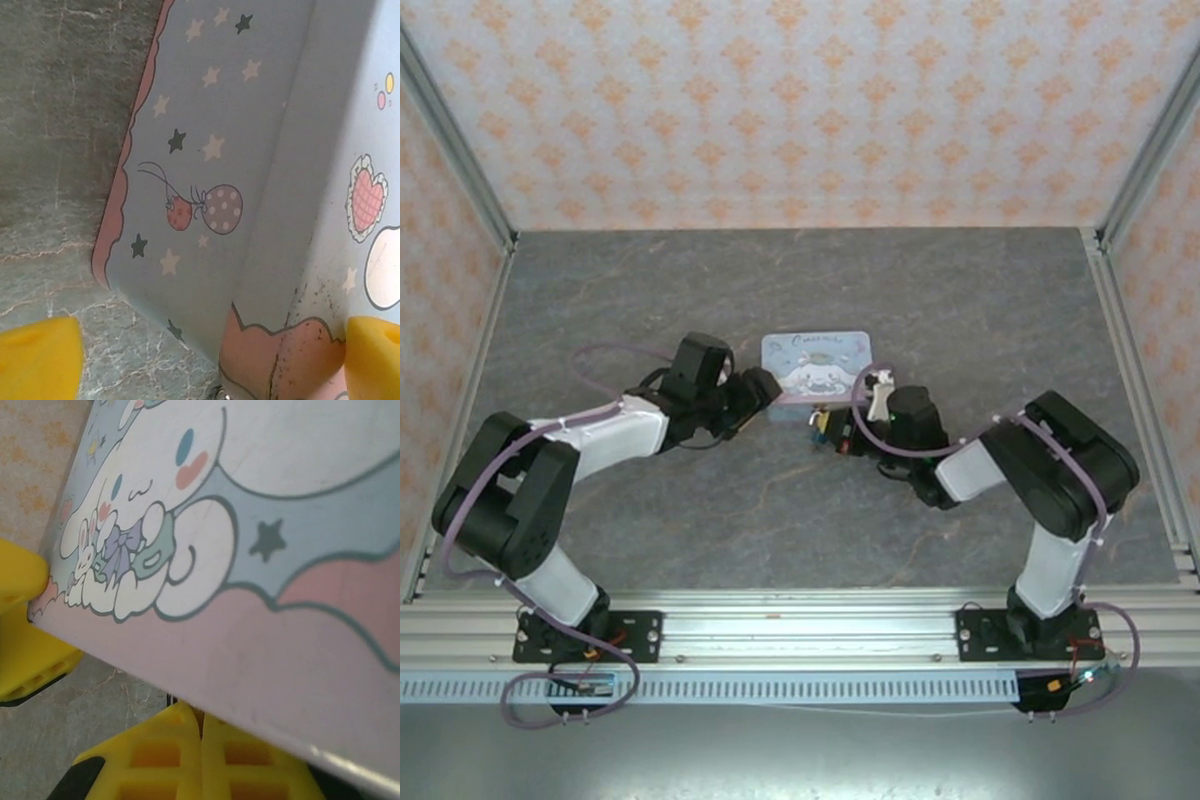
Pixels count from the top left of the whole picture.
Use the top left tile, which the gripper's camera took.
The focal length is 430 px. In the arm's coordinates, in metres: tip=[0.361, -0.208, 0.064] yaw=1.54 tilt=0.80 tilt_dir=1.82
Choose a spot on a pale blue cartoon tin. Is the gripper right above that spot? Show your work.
Pale blue cartoon tin: at (296, 136)
Going straight down, the gripper lands at: (209, 337)
Offset right in the picture ≈ 0.015 m
Offset up in the picture ≈ 0.043 m
Picture right, in the arm's axes = (cos(yaw), sin(yaw)) = (cos(1.54), sin(1.54)) = (0.031, 1.000)
Picture up, in the arm's axes = (-sin(yaw), cos(yaw)) = (-1.000, 0.031)
Move = offset right * picture right + offset up * picture up = 0.015 * (0.031, 1.000) + 0.043 * (-1.000, 0.031) = (-0.043, 0.016) m
New position = tip + move = (0.361, -0.208) + (-0.043, 0.016) = (0.318, -0.192) m
Distance to move = sqrt((-0.043)^2 + 0.016^2) = 0.046 m
Lined up (within 0.02 m)? 0.046 >= 0.02, so no
